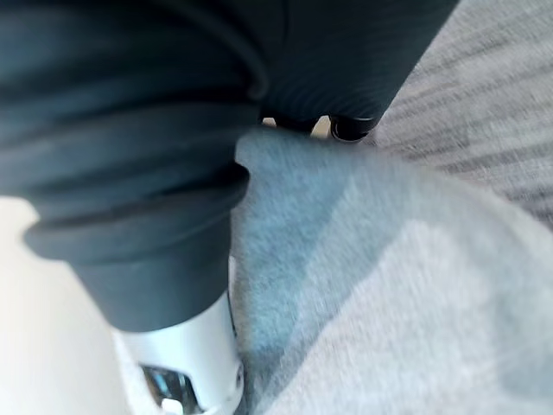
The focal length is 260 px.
Next, the distance between point (47, 135) and point (399, 72).
A: 0.034 metres
B: 0.058 metres
C: 0.101 metres
Answer:
C
What depth would a depth sensor at the camera report for point (301, 92)?
A: 0.077 metres
B: 0.044 metres
Answer:
A
Point (399, 72) or point (47, 135): which one is farther away from the camera?
A: point (47, 135)
B: point (399, 72)
Answer:
B
What's the distance from my viewpoint to point (254, 35)?
A: 0.028 metres
B: 0.049 metres
Answer:
B
What's the 3D distance point (164, 115) to point (162, 375)?
A: 0.022 metres
B: 0.037 metres
C: 0.106 metres
D: 0.063 metres
Answer:
D
Quick one: depth of point (273, 81)?
A: 0.037 metres
B: 0.066 metres
Answer:
B
Which one is closer to the lens, point (162, 375) or point (164, 115), in this image?
A: point (164, 115)
B: point (162, 375)
Answer:
A
What's the length of the vector from point (301, 92) to point (273, 81)?
Answer:
0.015 metres
